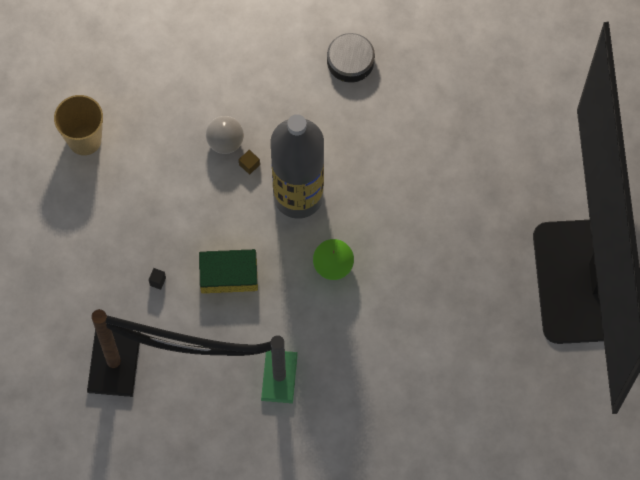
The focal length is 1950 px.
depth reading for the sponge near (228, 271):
3.31 m.
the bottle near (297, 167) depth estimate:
3.17 m.
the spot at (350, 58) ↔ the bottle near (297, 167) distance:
0.36 m.
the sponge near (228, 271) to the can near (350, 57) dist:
0.46 m.
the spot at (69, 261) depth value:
3.35 m.
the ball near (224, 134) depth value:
3.37 m.
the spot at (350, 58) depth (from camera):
3.45 m.
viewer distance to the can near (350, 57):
3.45 m.
